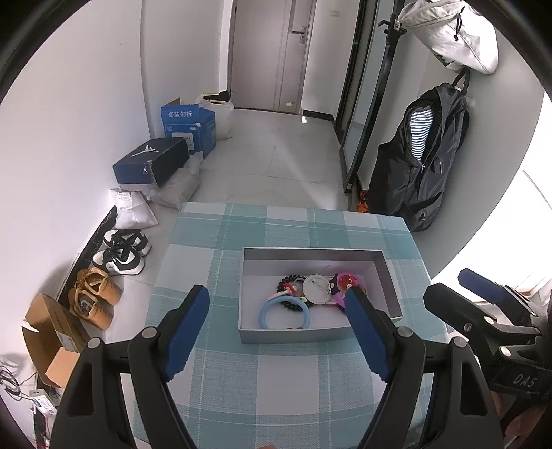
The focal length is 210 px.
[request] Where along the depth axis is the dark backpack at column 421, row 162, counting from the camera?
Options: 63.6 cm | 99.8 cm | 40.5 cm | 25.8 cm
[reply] 40.5 cm
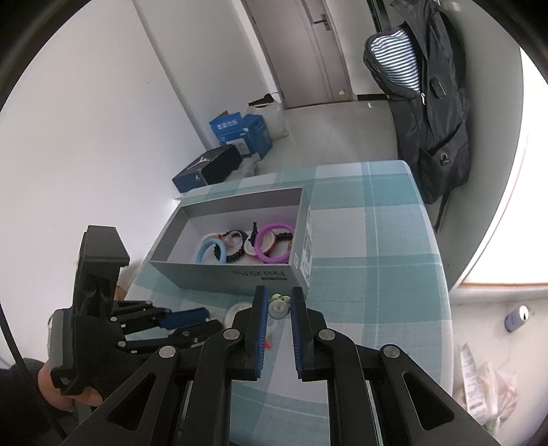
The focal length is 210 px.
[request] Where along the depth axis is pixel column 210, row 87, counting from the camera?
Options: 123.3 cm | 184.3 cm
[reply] 123.3 cm
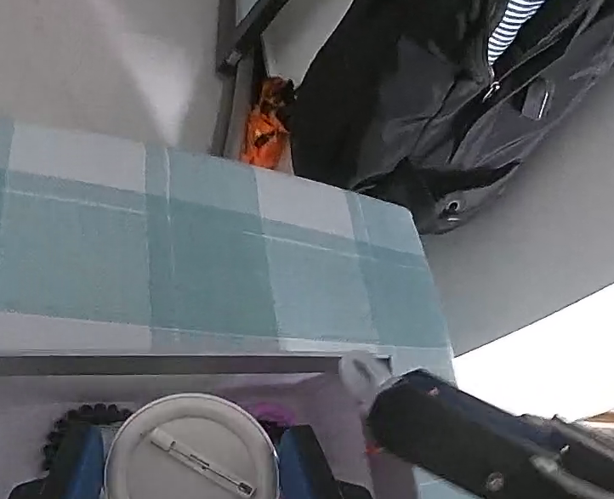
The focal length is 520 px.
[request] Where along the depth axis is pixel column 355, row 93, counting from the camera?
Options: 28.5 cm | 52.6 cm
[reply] 52.6 cm
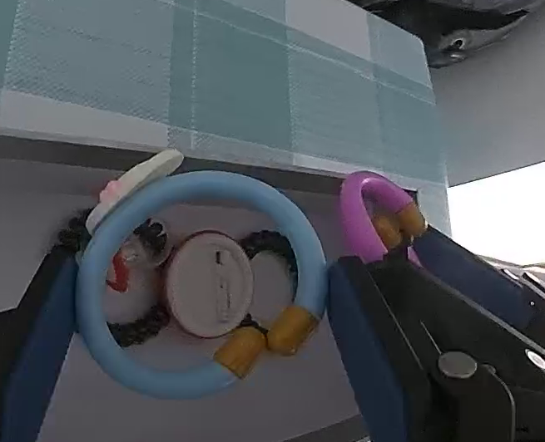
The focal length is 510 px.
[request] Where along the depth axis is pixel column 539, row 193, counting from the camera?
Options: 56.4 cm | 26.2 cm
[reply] 56.4 cm
